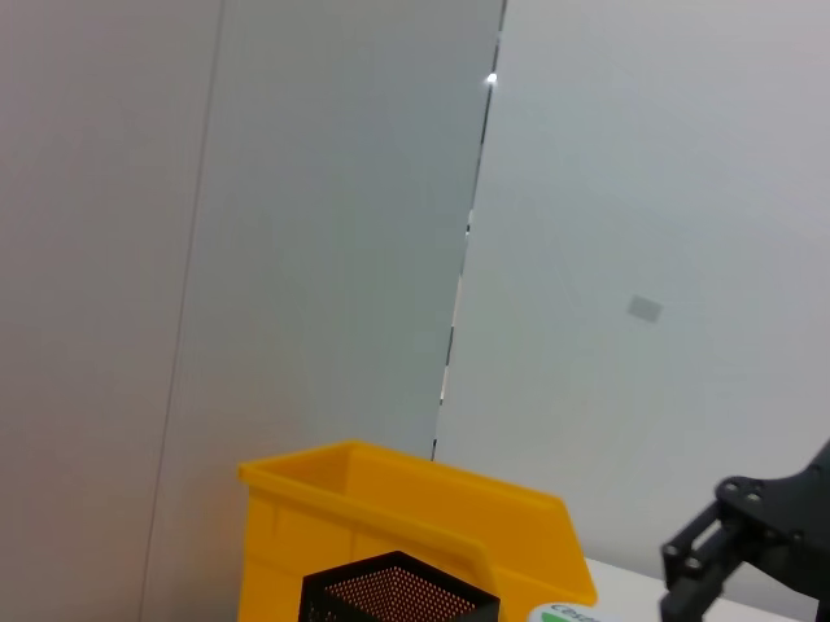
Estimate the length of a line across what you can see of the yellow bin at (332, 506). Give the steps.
Physical span ~ 22.2 cm
Opposite edges: (247, 531), (573, 531)
Span in the image = 573 - 247 = 326 px
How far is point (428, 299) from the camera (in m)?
0.815
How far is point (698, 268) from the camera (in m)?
0.786
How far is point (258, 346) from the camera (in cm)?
59.3
